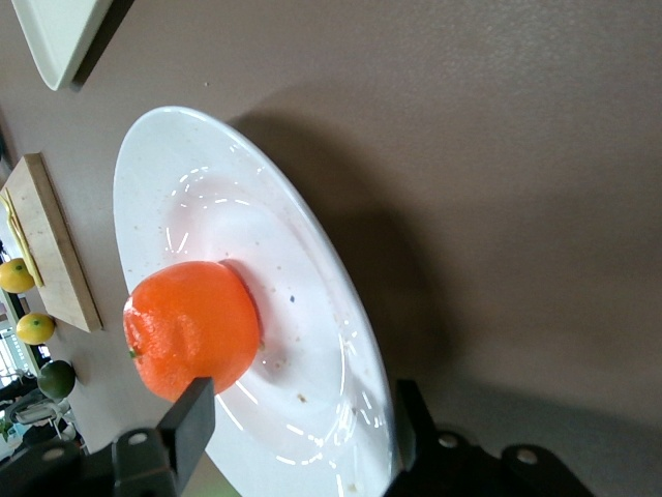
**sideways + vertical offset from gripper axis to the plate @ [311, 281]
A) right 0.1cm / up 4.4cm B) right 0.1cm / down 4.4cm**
A

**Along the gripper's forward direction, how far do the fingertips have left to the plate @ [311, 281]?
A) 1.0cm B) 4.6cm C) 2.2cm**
C

